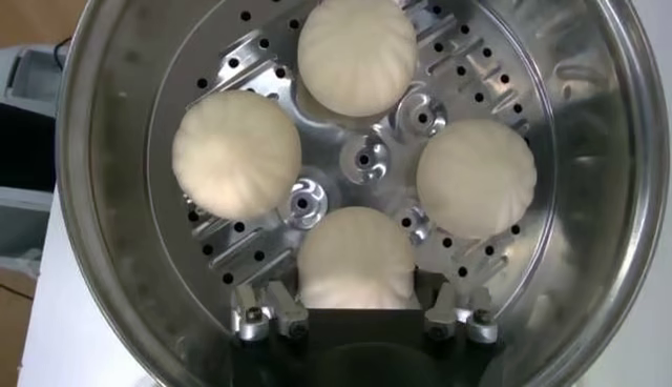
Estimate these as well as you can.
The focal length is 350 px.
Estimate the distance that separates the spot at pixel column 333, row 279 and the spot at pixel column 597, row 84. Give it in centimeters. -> 19.2 cm
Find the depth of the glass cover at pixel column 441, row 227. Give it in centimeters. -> not found
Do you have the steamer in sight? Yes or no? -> yes
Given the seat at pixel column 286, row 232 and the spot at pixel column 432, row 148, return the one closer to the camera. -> can't see any seat
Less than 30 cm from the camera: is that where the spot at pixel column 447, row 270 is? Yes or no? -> yes
